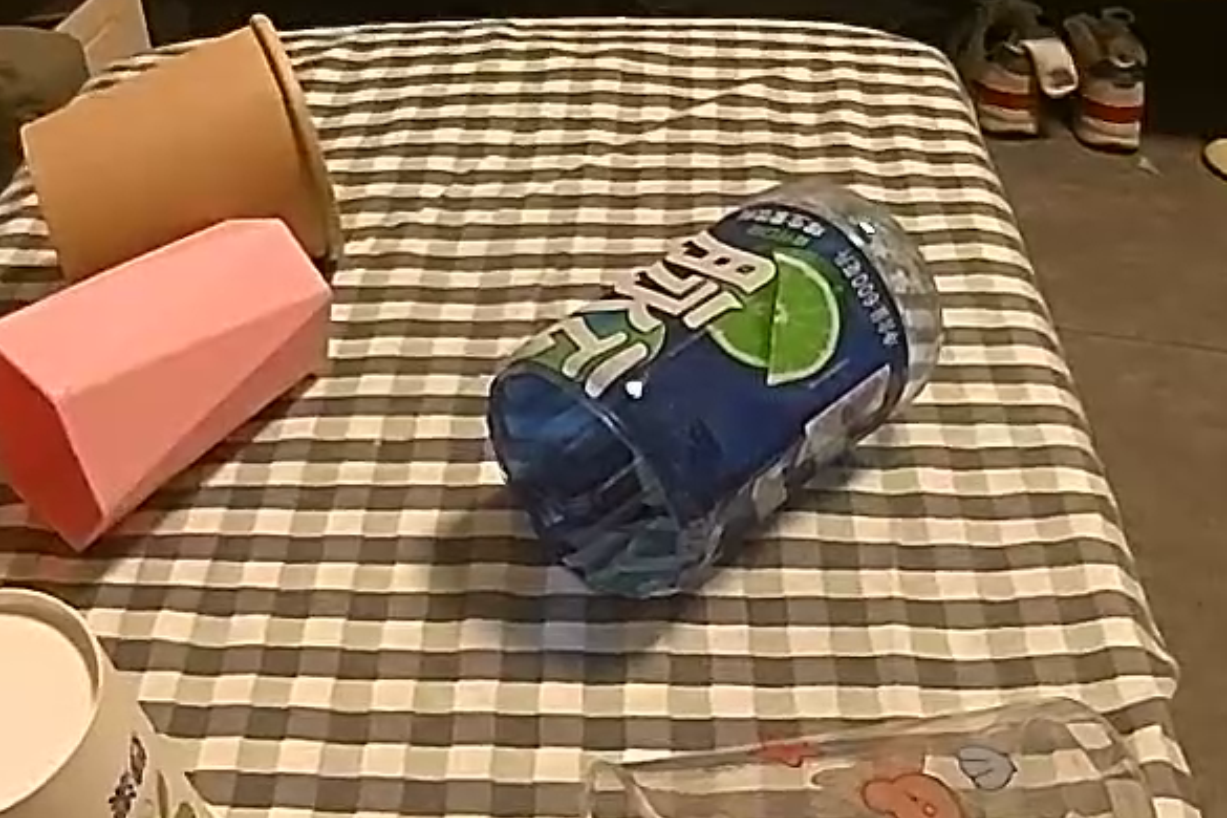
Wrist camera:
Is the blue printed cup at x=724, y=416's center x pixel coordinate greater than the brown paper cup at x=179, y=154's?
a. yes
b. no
a.
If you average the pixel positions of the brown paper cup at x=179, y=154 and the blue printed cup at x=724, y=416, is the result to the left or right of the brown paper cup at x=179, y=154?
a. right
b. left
a.
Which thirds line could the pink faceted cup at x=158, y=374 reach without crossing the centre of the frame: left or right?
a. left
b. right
a.
